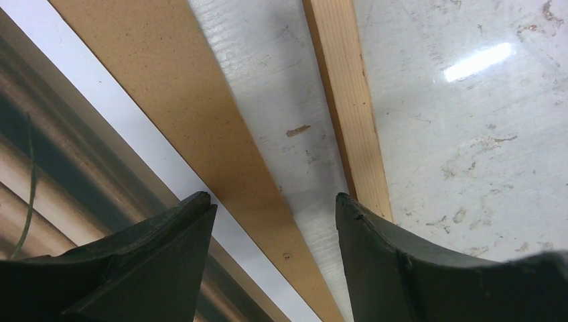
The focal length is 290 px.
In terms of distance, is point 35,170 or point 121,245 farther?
point 35,170

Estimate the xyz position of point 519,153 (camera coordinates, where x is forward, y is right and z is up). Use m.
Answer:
(0.158, 0.131, 0.006)

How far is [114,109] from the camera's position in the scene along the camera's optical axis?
0.13m

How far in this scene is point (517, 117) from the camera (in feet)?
0.49

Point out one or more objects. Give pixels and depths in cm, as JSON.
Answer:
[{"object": "small brown chip", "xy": [297, 131], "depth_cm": 14.5}, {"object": "backing sheet", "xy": [181, 87], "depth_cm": 13.1}]

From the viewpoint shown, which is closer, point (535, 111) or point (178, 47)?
point (178, 47)

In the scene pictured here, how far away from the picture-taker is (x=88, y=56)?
12.2 cm

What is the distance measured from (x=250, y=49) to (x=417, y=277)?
111mm

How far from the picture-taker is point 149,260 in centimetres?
8.0

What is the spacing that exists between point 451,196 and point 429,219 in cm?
1.8

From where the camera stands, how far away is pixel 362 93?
134 millimetres

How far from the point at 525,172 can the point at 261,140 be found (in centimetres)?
15.1

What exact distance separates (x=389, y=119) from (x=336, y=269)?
9.7 centimetres

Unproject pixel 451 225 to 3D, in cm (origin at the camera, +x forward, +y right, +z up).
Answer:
(17.5, 10.3, -3.7)

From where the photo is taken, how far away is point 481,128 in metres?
0.15

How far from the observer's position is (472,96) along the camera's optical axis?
0.474ft

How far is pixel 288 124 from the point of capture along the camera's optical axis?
0.471 feet

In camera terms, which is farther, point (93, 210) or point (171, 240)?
point (93, 210)
